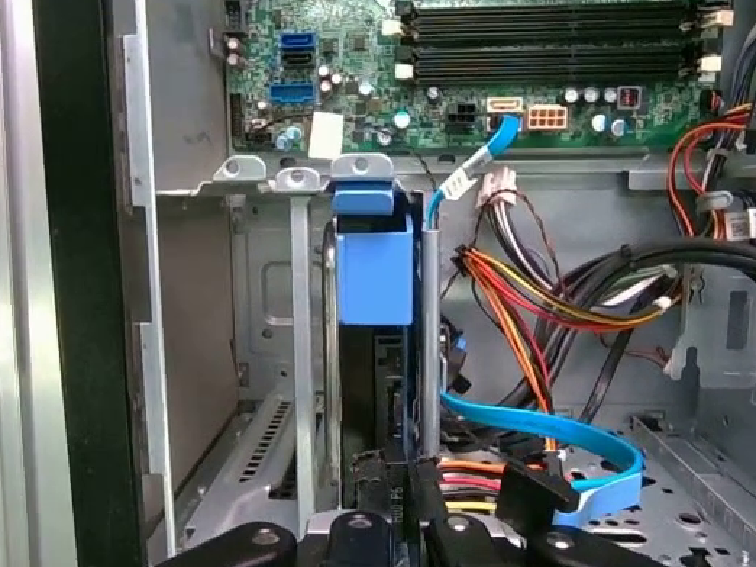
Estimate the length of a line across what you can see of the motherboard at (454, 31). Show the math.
Actual size ≈ 23.7 cm
Edge pixels: (225, 31), (720, 31)
Size in pixels = 720 - 225 = 495 px
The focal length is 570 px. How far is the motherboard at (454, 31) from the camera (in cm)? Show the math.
Distance = focal length × actual size / size in pixels = 570 × 23.7 / 495 = 27.3 cm
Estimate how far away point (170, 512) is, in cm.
16.7
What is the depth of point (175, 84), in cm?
23.3
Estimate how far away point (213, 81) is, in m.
0.281
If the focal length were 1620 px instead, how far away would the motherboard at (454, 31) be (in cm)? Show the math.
Distance = focal length × actual size / size in pixels = 1620 × 23.7 / 495 = 77.6 cm
